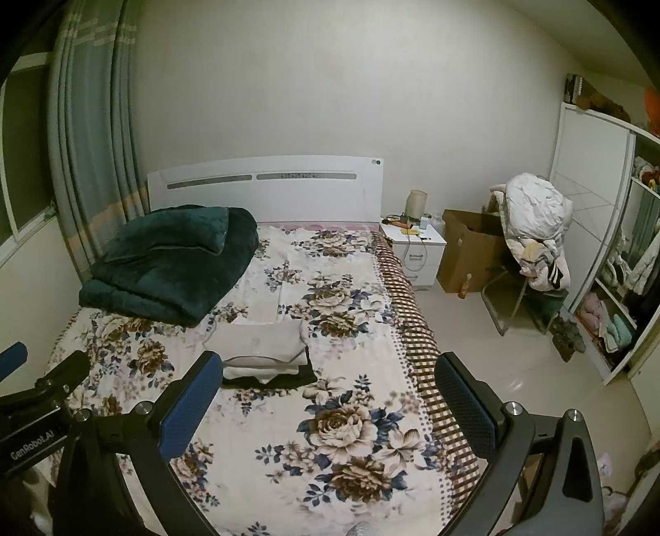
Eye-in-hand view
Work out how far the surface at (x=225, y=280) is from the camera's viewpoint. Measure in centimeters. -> 112.1 centimeters from the camera.
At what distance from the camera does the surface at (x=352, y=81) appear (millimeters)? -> Close to 1324 millimeters.
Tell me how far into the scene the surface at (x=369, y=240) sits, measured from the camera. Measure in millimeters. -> About 1604 millimeters from the camera.
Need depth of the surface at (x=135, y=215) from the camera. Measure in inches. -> Maybe 62.0 inches.
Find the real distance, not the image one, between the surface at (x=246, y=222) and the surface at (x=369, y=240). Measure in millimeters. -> They're about 782 millimeters apart.
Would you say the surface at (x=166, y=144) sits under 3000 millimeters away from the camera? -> Yes
